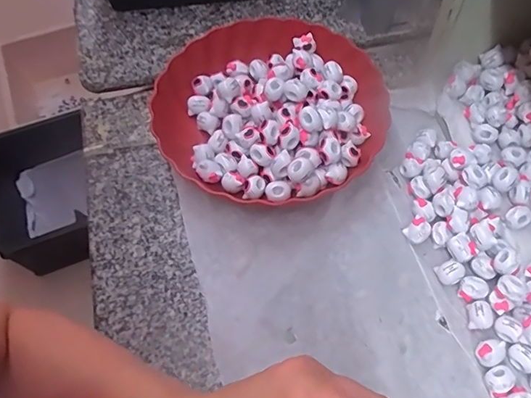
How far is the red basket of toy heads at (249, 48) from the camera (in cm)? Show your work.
Edge pixels: (149, 111), (390, 111)
Physical size ≈ 26.6 cm
Size in pixels = 390 − 149 = 241 px
Focal length ≈ 430 px
Distance = focal length × physical size / size in pixels = 430 × 26.6 / 241 = 47.5 cm
